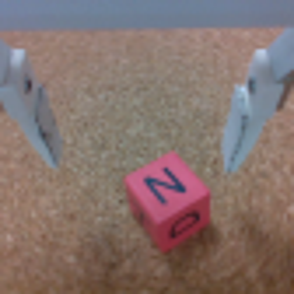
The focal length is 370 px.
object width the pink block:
0.034 m
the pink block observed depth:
0.188 m
